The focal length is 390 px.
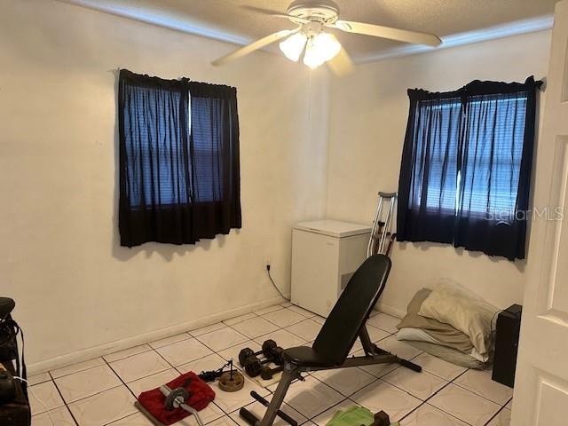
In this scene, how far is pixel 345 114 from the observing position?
13.6 ft

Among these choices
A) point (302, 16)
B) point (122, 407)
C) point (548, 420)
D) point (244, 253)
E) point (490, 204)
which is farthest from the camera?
point (244, 253)

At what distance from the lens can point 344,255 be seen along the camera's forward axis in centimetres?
371

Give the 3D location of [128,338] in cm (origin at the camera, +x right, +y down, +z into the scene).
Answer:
(-126, 101, 315)

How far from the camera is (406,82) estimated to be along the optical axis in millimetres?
3656

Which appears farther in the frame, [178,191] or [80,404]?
[178,191]

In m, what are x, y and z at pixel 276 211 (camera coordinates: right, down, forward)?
(-0.08, -0.01, 4.01)

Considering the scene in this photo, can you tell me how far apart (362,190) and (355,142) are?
508mm

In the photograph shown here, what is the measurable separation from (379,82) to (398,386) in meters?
2.74

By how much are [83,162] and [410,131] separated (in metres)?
2.70

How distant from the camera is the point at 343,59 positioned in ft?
8.36

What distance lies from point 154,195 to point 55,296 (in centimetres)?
99

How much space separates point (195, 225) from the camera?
330 cm

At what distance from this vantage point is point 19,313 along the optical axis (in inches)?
104

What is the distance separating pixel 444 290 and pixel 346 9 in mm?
2375

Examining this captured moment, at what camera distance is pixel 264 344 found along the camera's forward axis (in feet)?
9.88

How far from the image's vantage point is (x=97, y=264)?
2928 mm

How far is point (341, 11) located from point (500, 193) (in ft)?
5.99

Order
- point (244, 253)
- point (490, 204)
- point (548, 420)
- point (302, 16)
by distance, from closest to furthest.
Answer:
1. point (548, 420)
2. point (302, 16)
3. point (490, 204)
4. point (244, 253)

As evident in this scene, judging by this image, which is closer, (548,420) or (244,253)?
(548,420)

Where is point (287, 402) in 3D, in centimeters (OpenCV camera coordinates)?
(3, 121, 250)

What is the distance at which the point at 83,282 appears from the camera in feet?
9.45

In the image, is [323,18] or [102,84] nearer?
[323,18]
